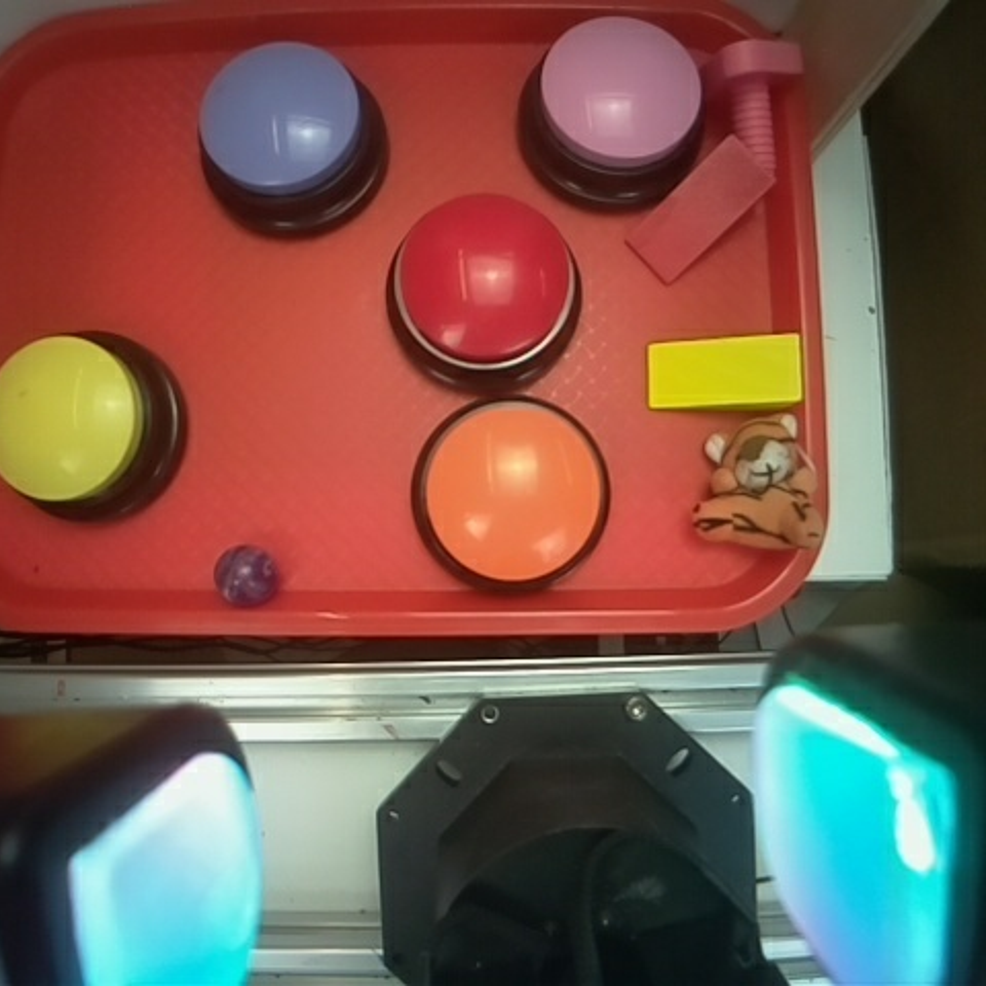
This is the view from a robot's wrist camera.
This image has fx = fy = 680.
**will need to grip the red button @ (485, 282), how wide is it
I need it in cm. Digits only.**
8.1

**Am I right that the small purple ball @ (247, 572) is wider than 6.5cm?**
no

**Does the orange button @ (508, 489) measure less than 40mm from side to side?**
no

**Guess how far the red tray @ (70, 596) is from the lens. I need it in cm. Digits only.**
30.3

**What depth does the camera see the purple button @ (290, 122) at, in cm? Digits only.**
28.7

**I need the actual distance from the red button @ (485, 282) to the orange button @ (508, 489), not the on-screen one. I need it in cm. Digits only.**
8.8

